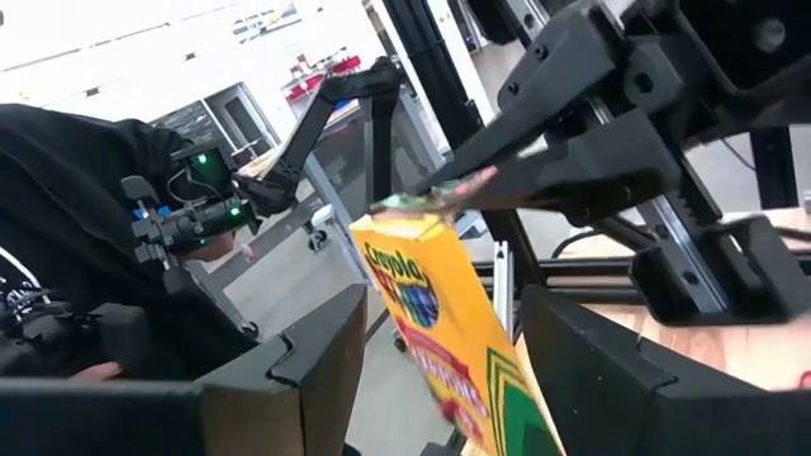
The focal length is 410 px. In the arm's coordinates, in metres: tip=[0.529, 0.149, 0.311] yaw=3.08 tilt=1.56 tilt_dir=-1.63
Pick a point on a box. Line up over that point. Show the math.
Box: at (436, 304)
Where the gripper would land: (445, 299)
Error right in the picture ≈ -0.003 m
Error up in the picture ≈ 0.001 m
Picture right, in the arm's axes = (cos(yaw), sin(yaw)) = (cos(3.08), sin(3.08)) = (-0.998, 0.062)
Picture up, in the arm's axes = (-sin(yaw), cos(yaw)) = (-0.062, -0.998)
Move = error right · picture right + error up · picture up = -0.003 · (-0.998, 0.062) + 0.001 · (-0.062, -0.998) = (0.003, -0.001) m
New position = tip + move = (0.529, 0.149) + (0.003, -0.001) = (0.532, 0.148) m
Length of the move = √(0.003² + (-0.001)²) = 0.003 m
Lined up already (within 0.02 m)? 0.003 < 0.02, so yes
